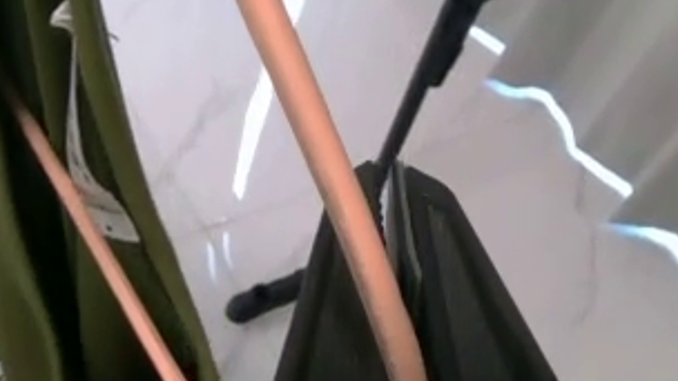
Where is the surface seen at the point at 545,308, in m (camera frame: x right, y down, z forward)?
(0.369, 0.213, 1.301)

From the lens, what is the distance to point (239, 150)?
134.7 centimetres

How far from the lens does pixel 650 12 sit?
1.34 metres

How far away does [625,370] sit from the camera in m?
1.26

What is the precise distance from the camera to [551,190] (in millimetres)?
1475

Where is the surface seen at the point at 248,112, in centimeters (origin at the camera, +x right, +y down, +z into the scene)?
(-17.6, -15.0, 140.4)

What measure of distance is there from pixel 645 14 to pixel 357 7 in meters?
0.62

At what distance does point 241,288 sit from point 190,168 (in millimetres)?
256

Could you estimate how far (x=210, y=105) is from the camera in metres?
1.39

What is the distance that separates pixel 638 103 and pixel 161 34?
3.134 feet

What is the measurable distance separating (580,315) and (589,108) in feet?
1.51

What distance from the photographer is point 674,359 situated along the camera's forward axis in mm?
1294

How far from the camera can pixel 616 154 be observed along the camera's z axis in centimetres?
149.4

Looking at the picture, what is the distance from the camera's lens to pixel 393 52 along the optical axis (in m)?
1.61

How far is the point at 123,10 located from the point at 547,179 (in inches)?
36.93

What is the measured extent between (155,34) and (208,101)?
0.20 metres

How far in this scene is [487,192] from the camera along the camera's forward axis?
1.43 m

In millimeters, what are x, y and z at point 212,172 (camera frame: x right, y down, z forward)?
(-228, -31, 1301)
